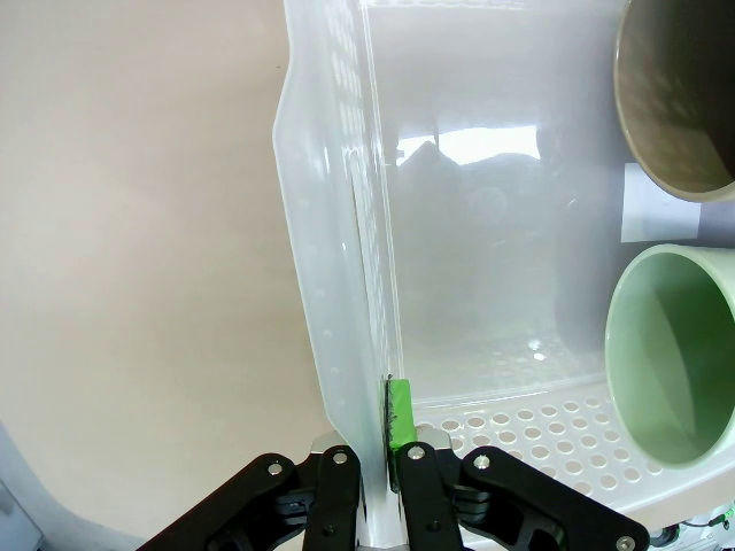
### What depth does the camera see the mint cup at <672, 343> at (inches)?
around 6.6 inches

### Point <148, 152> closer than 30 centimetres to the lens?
yes

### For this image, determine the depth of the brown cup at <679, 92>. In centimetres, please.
around 14.7 centimetres

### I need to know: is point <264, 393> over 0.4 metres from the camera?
no

